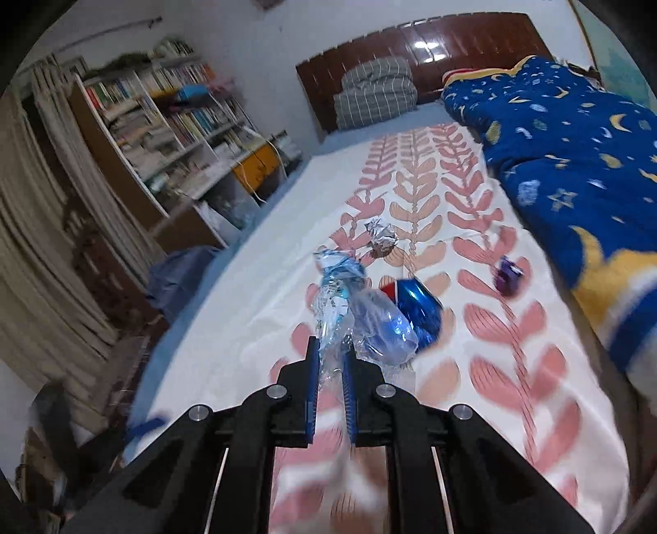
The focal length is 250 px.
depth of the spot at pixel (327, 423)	9.2 in.
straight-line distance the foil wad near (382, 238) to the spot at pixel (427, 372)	9.5 in.
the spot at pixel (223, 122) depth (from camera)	56.0 in.
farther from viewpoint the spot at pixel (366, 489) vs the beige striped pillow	Not in frame.
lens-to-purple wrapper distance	9.5 in.
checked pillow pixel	(378, 95)
